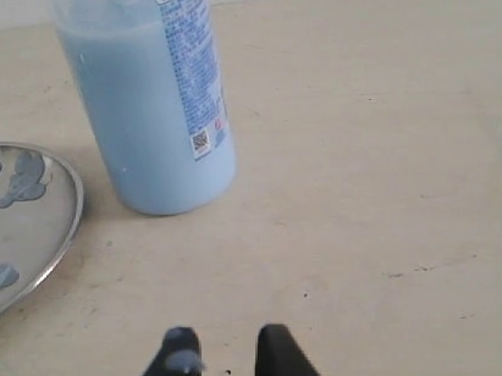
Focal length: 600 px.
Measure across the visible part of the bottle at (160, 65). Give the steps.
Real size ≈ 8.1 cm
Opposite edges: (76, 82), (216, 54)
Size in pixels = √((216 − 76)² + (82 − 54)²) = 143 px
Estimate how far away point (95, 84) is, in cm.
33.1
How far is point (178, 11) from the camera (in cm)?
31.3
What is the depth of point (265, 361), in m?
0.102
